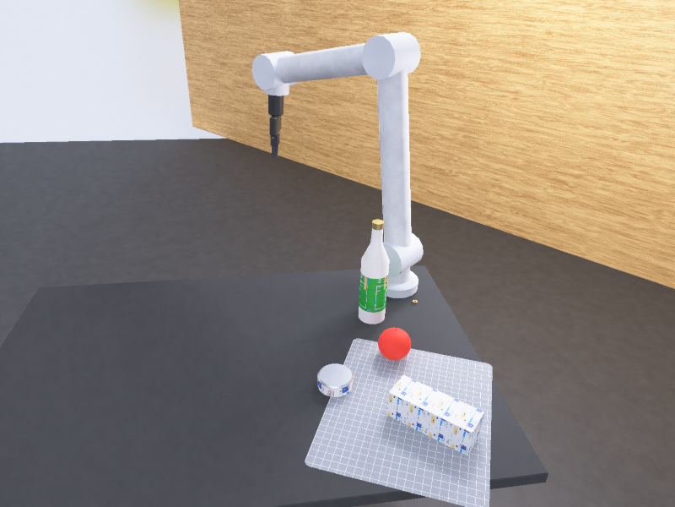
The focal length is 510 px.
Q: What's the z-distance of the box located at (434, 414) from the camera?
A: 1.07 m.
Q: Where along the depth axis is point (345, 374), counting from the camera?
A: 1.22 m.
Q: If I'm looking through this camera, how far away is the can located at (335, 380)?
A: 1.20 m.
